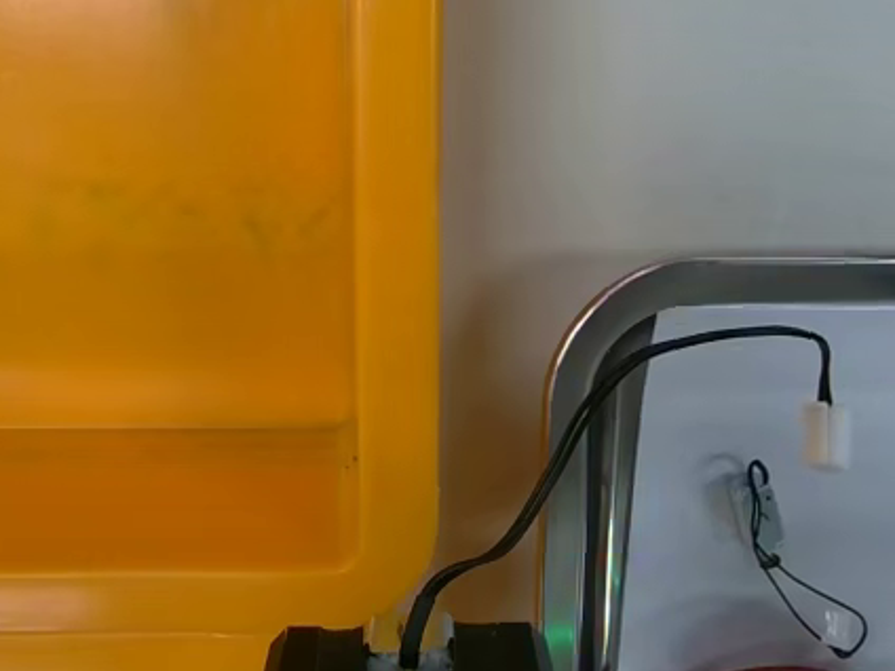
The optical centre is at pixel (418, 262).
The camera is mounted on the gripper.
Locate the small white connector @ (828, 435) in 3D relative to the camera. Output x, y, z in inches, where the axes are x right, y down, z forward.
4.8, 2.0, 9.6

